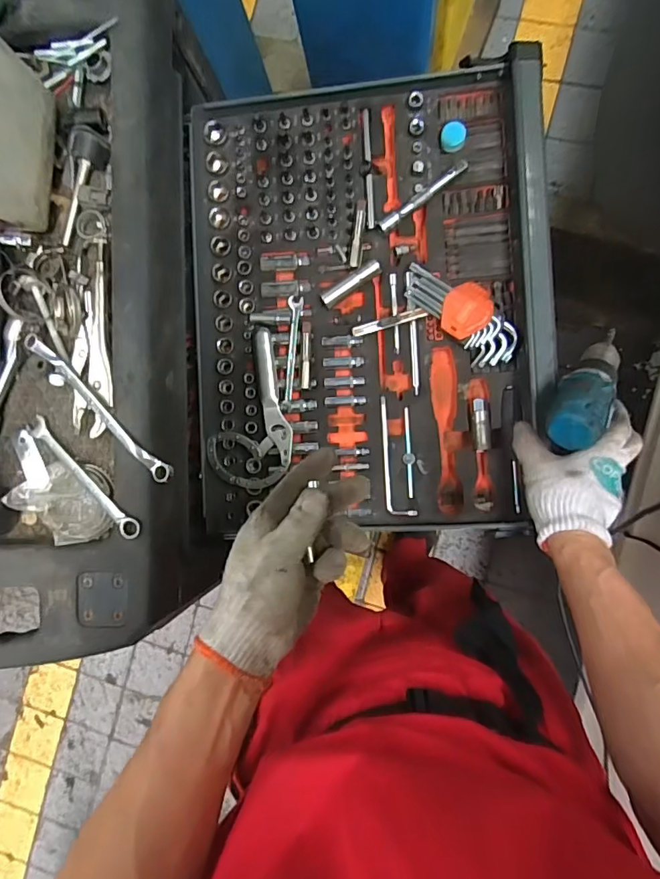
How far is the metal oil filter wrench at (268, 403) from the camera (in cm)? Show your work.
Opposite edges: (270, 331), (212, 469)
Actual size across the line of sight ≈ 18.6 cm
Apparent size = sqrt((270 - 212)^2 + (469 - 331)^2) = 150 px
Focal length ≈ 490 px
Depth = focal length * actual size / apparent size = 490 * 18.6 / 150 = 60.8 cm
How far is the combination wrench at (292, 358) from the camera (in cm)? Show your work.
Opposite edges: (295, 296), (289, 405)
Actual size across the line of sight ≈ 13.6 cm
Apparent size = sqrt((295 - 289)^2 + (405 - 296)^2) = 109 px
Depth = focal length * actual size / apparent size = 490 * 13.6 / 109 = 61.1 cm
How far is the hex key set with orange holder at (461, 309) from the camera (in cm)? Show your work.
Opposite edges: (412, 262), (511, 361)
Actual size across the line of sight ≈ 16.3 cm
Apparent size = sqrt((511 - 412)^2 + (361 - 262)^2) = 140 px
Depth = focal length * actual size / apparent size = 490 * 16.3 / 140 = 57.0 cm
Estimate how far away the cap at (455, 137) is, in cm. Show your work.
Opposite edges: (453, 120), (453, 153)
Actual size across the line of sight ≈ 3.9 cm
Apparent size = 153 - 120 = 33 px
Depth = focal length * actual size / apparent size = 490 * 3.9 / 33 = 57.9 cm
